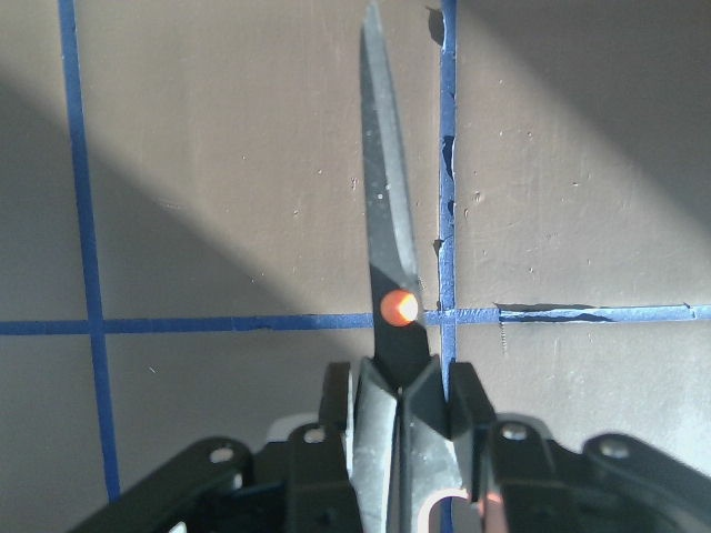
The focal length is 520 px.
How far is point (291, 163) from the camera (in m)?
0.34
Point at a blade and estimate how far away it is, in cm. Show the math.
Position in the image: (401, 347)
Opposite edges: (361, 34), (405, 385)
Span in the image = sqrt((405 - 361)^2 + (385 - 34)^2) = 354 px
Real span: about 9.8 cm
Depth = focal length * real span / span in the image = 520 * 9.8 / 354 = 14.4 cm
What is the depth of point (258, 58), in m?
0.33
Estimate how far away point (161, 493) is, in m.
0.09
